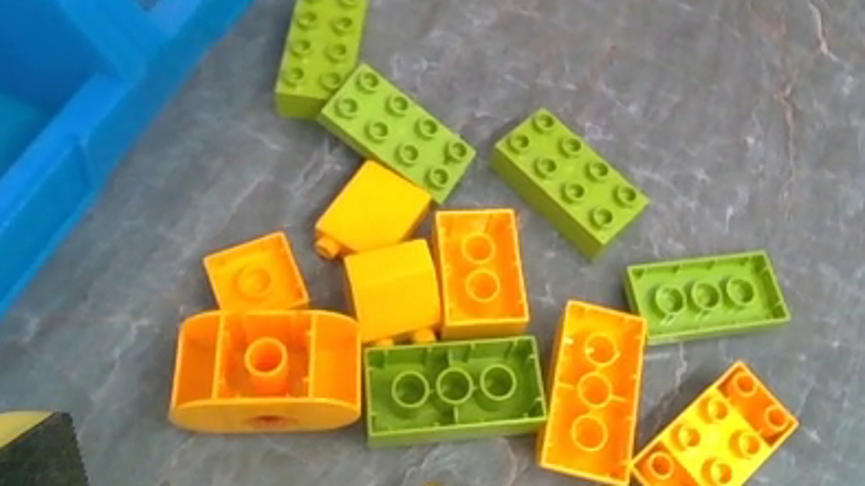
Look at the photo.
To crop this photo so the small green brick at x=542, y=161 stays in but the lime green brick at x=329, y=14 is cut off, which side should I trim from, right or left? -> left
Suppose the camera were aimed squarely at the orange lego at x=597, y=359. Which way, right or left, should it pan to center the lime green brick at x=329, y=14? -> left
